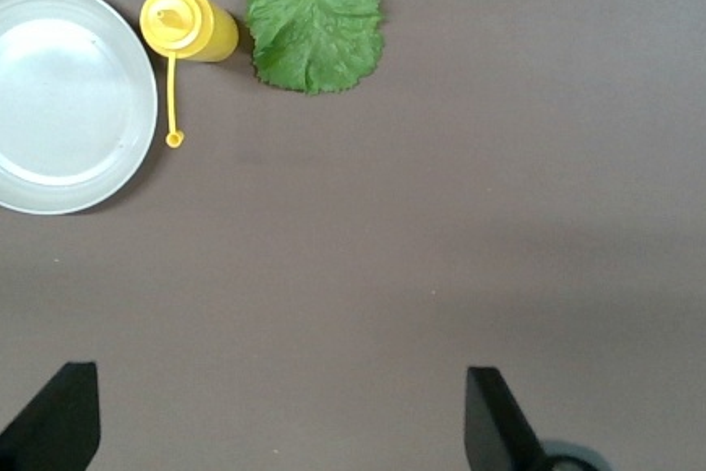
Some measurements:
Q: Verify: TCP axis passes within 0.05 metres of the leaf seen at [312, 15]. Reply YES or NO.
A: NO
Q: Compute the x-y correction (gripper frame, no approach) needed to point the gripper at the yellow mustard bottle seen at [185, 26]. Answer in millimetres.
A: Go 77 millimetres to the left and 111 millimetres up.
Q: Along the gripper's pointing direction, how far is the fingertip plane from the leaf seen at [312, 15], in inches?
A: About 15.2 inches, forward only.
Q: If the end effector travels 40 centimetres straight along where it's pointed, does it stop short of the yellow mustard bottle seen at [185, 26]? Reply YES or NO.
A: NO
